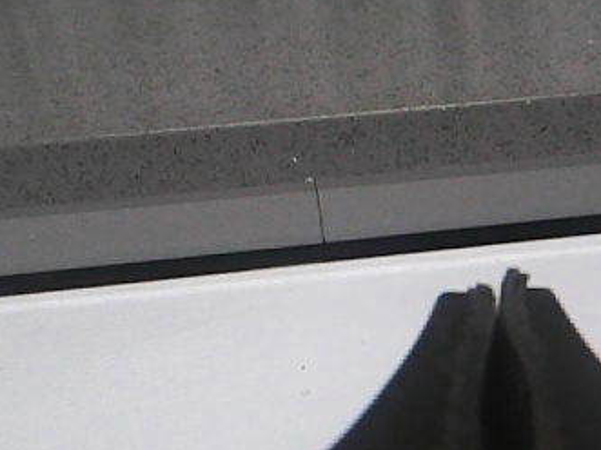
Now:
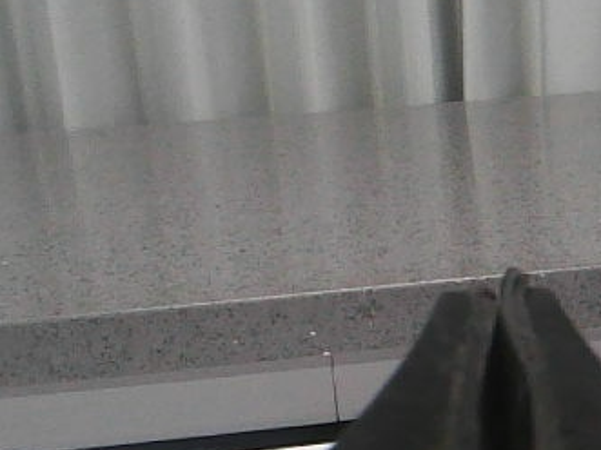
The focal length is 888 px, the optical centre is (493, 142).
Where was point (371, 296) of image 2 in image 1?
[352, 123]
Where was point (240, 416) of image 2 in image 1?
[226, 237]
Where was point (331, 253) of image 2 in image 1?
[310, 75]
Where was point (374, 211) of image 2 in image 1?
[354, 28]
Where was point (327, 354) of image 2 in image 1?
[310, 180]
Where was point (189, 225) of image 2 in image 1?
[161, 41]
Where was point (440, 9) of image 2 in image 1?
out of view
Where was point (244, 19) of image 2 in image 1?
out of view
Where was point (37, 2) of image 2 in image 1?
out of view
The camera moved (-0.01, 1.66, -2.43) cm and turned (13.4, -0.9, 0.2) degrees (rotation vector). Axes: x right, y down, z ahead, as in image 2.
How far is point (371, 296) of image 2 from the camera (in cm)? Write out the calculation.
Match in image 1: (352, 123)
Lens distortion: small
Without the rotation = (352, 123) rotated by (-13.4, 0.9, -0.2) degrees = (364, 334)
Disparity in y = 334 − 296 = 38 px
Pixels from centre = 334 − 142 = 192 px
Depth = (focal length × move down − pixels from centre × move ahead) / disparity = (888 × 1.66 − 192 × (-2.43)) / 38 = (1474.08 − (-466.56)) / 38 = 1940.64 / 38 = 51.1 cm
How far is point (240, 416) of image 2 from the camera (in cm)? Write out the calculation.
Match in image 1: (226, 237)
Lens distortion: small
Without the rotation = (226, 237) rotated by (-13.4, 0.9, -0.2) degrees = (228, 457)
Disparity in y = 457 − 416 = 41 px
Pixels from centre = 457 − 142 = 315 px
Depth = (focal length × move down − pixels from centre × move ahead) / disparity = (888 × 1.66 − 315 × (-2.43)) / 41 = (1474.08 − (-765.45)) / 41 = 2239.53 / 41 = 54.6 cm
